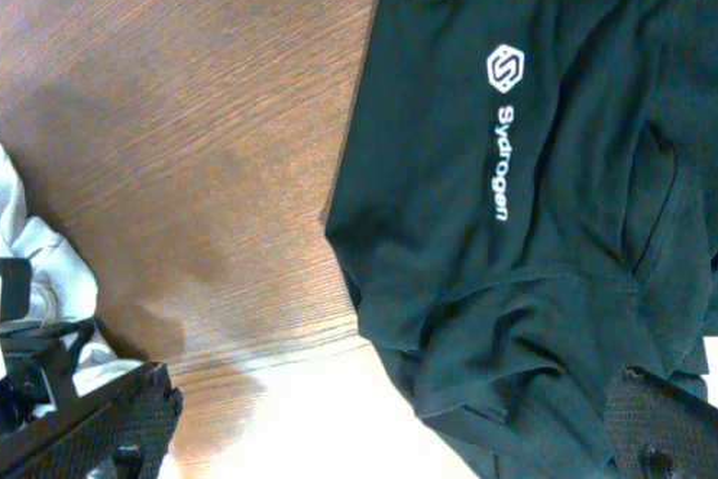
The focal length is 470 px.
With pixel x increasing to the right, is the black garment at (558, 180)'s x-coordinate minus the image centre's x positive or negative? Answer: positive
From which side should air be blown at the black garment at (558, 180) to move it away from the photo's middle, right or left? Answer: left
